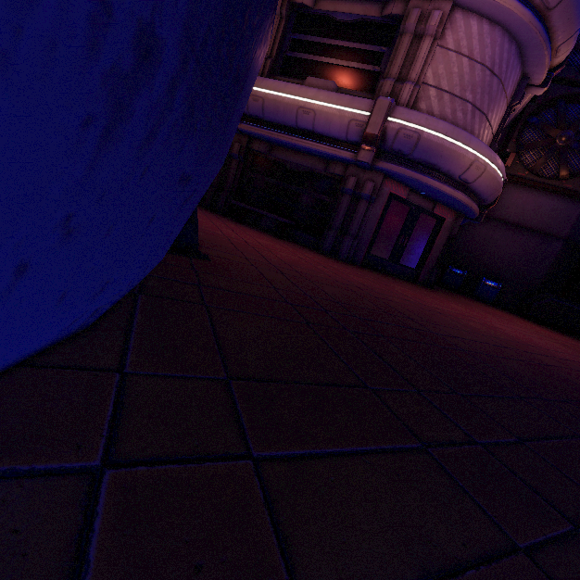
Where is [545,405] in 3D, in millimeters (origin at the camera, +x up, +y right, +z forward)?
(-1022, 2263, 2625)

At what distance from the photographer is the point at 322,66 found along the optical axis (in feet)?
32.3

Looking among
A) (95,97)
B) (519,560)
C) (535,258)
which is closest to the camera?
(95,97)

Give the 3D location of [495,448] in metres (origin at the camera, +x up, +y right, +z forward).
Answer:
(-0.87, 1.12, 1.62)

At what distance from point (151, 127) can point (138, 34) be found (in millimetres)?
224

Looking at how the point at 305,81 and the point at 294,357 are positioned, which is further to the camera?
the point at 305,81

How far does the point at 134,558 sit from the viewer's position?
655 millimetres

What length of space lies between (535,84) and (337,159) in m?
7.44

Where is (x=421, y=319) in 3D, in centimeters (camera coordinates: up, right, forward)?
(-45, 202, 457)

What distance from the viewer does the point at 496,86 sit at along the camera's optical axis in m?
8.92

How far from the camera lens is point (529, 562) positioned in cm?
99

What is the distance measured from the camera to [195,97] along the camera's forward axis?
0.92m

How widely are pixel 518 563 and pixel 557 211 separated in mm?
18533

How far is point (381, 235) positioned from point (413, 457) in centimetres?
960

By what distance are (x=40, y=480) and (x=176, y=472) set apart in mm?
322

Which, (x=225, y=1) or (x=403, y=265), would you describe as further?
(x=403, y=265)

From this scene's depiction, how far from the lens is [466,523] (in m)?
1.06

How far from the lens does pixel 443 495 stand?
115 cm

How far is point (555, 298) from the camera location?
44.9ft

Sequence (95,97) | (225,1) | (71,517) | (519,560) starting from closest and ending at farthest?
1. (95,97)
2. (71,517)
3. (225,1)
4. (519,560)

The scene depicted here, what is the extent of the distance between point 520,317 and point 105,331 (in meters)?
16.4

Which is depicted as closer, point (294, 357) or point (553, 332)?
point (294, 357)

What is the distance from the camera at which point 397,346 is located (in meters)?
2.81
